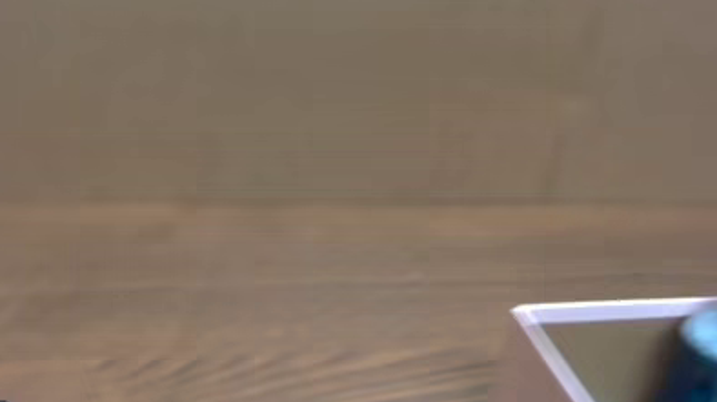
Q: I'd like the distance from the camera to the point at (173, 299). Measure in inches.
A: 18.7 inches
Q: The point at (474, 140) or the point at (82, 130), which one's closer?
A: the point at (82, 130)
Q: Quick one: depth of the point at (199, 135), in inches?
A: 23.6 inches
